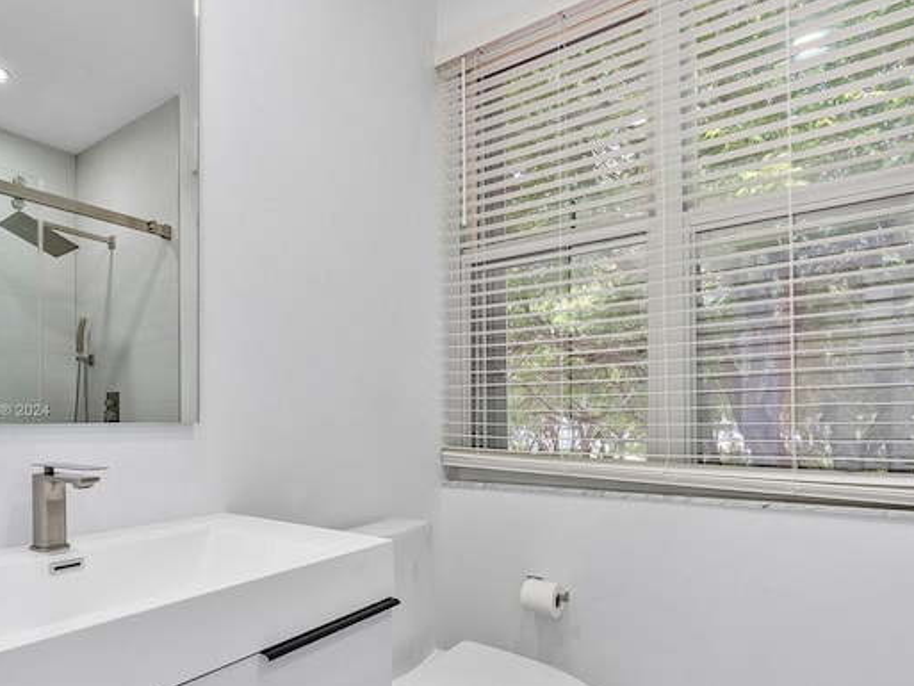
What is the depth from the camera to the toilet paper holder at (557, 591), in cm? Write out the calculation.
Edges: (532, 575), (565, 604)
Actual size across the line of sight ≈ 12.3 cm
Size in the image = √((565 - 532)² + (604 - 575)²) = 44 px
Focal length ≈ 600 px
Depth = focal length · actual size / size in the image = 600 · 12.3 / 44 = 167.7 cm
